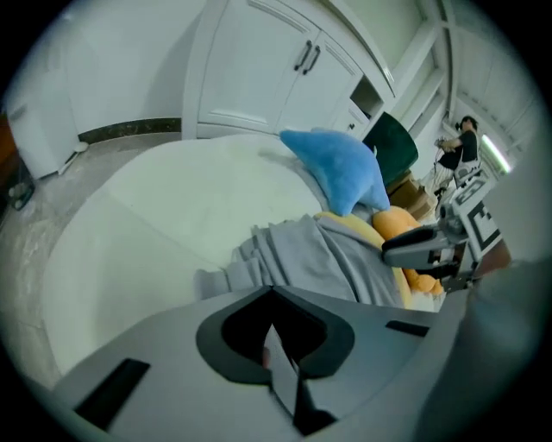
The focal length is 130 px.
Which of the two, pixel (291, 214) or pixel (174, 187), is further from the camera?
Pixel (291, 214).
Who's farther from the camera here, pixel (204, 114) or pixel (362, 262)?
Pixel (204, 114).
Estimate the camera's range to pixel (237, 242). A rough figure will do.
7 inches.
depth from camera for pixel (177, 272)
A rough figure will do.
4 inches.
